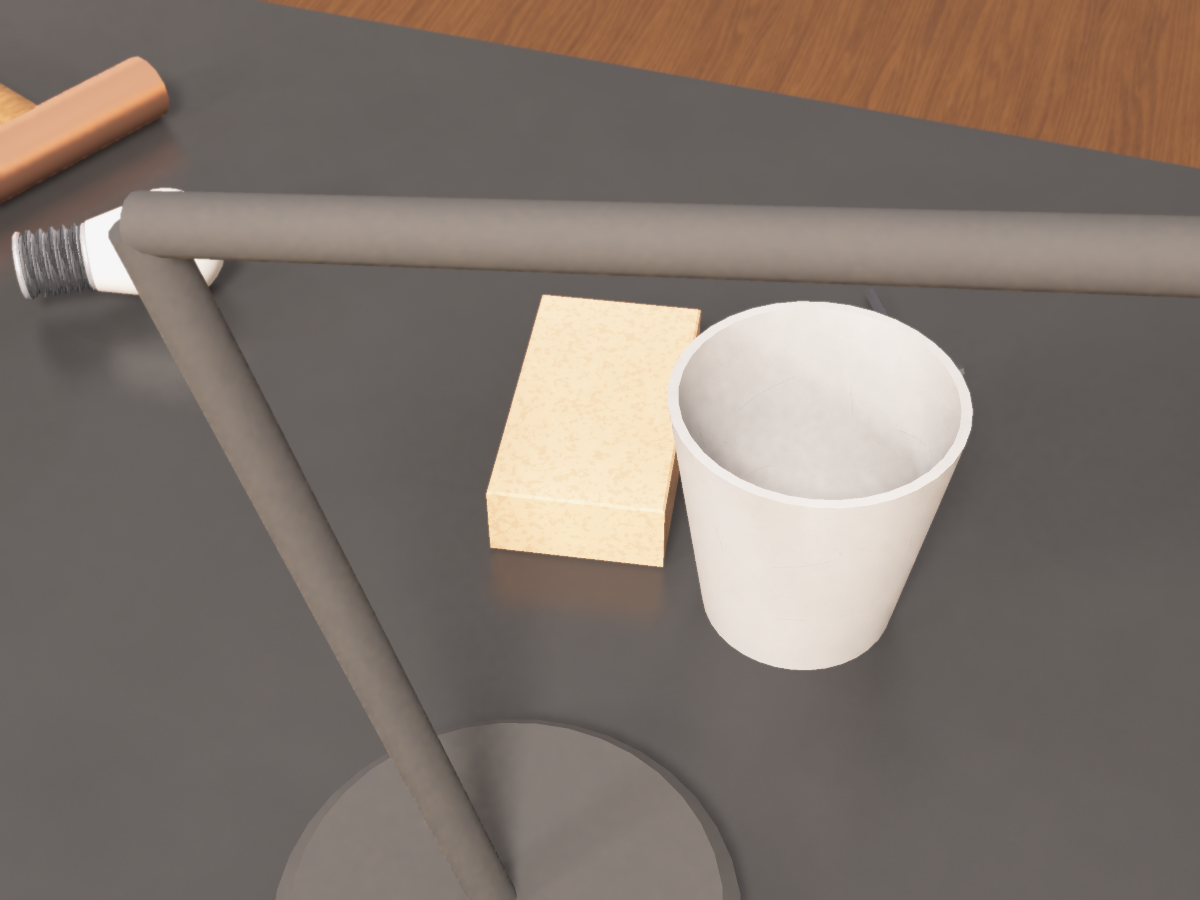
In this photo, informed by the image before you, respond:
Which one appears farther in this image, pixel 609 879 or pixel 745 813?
pixel 745 813

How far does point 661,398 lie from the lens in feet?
1.84

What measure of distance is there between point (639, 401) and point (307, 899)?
200 millimetres

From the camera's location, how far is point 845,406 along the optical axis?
52.0 centimetres

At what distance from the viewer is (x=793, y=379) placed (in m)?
0.52

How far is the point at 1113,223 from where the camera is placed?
0.25 metres

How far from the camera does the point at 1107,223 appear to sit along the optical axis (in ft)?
0.82

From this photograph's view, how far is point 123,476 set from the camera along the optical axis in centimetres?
57.4

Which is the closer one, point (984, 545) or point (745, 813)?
point (745, 813)

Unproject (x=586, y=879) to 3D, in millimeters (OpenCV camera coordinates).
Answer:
(-4, 112, 442)

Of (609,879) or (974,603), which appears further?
(974,603)

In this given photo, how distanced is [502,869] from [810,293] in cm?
28.7

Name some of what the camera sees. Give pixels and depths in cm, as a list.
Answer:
- box (592, 434): 54.9 cm

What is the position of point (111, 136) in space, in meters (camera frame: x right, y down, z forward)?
(-0.202, -0.130, 0.703)

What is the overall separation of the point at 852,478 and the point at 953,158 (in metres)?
0.22

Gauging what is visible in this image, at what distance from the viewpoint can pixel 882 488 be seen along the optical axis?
525 millimetres

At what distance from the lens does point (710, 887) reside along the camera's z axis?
440 mm

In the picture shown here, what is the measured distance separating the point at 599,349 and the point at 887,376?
0.11 meters
